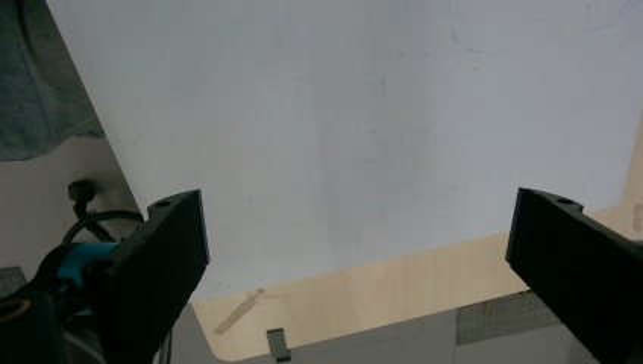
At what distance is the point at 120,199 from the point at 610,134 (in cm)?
107.1

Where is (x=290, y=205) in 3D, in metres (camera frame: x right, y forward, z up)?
(-0.029, 0.321, -0.022)

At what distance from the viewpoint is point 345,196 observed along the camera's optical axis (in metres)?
0.33

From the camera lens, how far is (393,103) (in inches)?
11.68

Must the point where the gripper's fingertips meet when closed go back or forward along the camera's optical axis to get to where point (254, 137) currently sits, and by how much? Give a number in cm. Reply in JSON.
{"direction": "forward", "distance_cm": 17.8}

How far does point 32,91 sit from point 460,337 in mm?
1550

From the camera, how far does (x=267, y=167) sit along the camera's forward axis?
0.993ft

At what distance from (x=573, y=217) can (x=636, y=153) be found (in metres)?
0.41

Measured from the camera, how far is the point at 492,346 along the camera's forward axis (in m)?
1.42

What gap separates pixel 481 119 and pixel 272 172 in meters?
0.21

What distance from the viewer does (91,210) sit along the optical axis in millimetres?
943

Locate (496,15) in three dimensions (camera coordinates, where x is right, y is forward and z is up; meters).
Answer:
(0.152, 0.281, 0.144)

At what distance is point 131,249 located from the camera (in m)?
0.07

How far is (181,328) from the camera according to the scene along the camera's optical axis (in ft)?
3.75

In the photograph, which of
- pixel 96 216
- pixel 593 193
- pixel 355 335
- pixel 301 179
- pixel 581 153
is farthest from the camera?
pixel 355 335

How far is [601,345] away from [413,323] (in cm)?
137.7

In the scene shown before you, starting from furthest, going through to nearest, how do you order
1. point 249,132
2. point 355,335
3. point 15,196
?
point 355,335
point 15,196
point 249,132

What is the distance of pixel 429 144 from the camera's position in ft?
1.04

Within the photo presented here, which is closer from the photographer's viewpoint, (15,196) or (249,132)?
(249,132)

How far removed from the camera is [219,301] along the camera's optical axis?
0.37 metres

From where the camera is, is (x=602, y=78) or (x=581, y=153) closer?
(x=602, y=78)

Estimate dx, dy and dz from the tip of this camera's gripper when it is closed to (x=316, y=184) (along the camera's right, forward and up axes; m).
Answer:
(-0.013, 0.204, 0.007)

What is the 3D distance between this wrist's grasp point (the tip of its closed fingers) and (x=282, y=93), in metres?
0.19

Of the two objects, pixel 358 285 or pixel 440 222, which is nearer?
pixel 440 222

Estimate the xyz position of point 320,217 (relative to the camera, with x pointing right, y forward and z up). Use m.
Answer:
(0.001, 0.330, -0.035)

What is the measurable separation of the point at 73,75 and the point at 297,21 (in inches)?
9.74

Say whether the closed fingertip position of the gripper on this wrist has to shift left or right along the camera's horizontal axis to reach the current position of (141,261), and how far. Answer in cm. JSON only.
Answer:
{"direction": "left", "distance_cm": 4.7}
